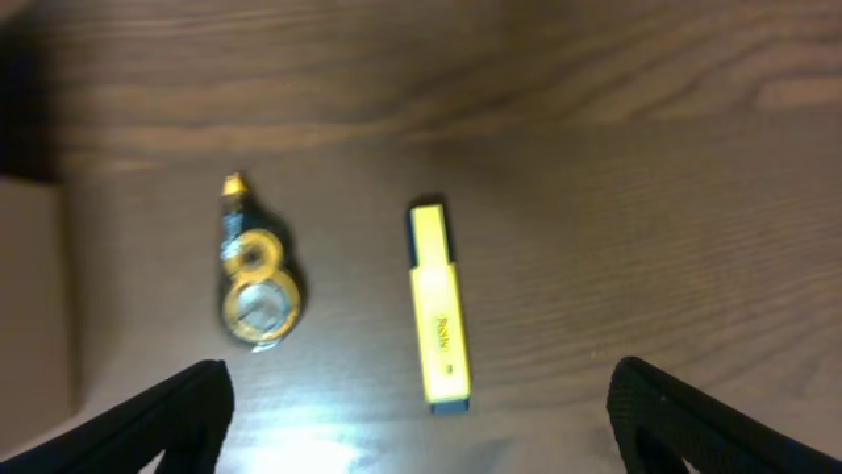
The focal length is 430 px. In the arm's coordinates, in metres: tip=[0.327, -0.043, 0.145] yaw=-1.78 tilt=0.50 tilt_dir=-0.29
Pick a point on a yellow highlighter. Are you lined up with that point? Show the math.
Yellow highlighter: pixel (442, 348)
Spot straight below the gripper: (405, 313)
Gap right in the picture ≈ 0.021 m
Gap up in the picture ≈ -0.017 m
Picture right, in the arm's axes = (cos(yaw), sin(yaw)) = (cos(-1.78), sin(-1.78)) = (-0.208, -0.978)
Picture up, in the arm's axes = (-sin(yaw), cos(yaw)) = (0.978, -0.208)
Move = gap right · picture right + gap up · picture up = 0.021 · (-0.208, -0.978) + (-0.017) · (0.978, -0.208) = (-0.021, -0.017) m
Goal = tip + move = (0.327, -0.043) + (-0.021, -0.017) = (0.306, -0.060) m
Length of the move = √((-0.021)² + (-0.017)²) = 0.027 m
Lined up (within 0.02 m)? 0.027 ≥ 0.02, so no
